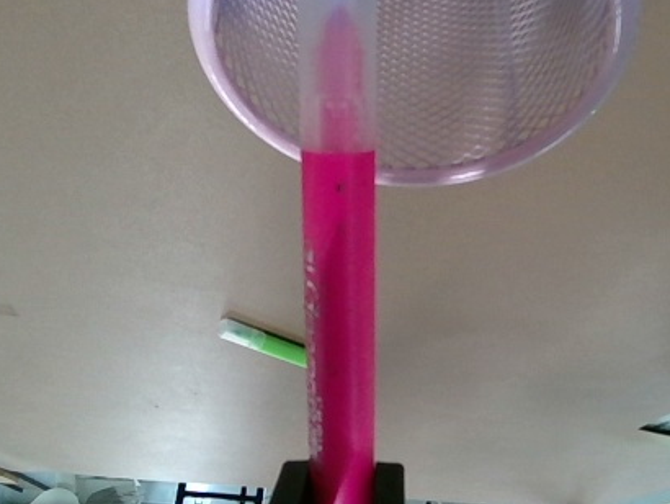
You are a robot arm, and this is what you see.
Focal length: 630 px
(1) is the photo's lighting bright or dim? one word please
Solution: dim
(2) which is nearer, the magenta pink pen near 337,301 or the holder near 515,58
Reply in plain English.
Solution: Between the magenta pink pen near 337,301 and the holder near 515,58, the one closer to the camera is the magenta pink pen.
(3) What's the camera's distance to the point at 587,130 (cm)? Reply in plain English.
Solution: The camera sees the point at 587,130 at a depth of 28.0 cm.
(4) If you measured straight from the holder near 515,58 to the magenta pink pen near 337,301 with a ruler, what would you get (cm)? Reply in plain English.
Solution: Measured point to point, the holder near 515,58 and the magenta pink pen near 337,301 are 7.9 cm apart.
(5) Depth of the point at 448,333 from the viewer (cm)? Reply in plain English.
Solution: The point at 448,333 lies at roughly 48.5 cm from the camera.
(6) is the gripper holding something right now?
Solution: yes, it has a pink pen or marker between its jaws.
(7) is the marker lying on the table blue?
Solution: no, it's green
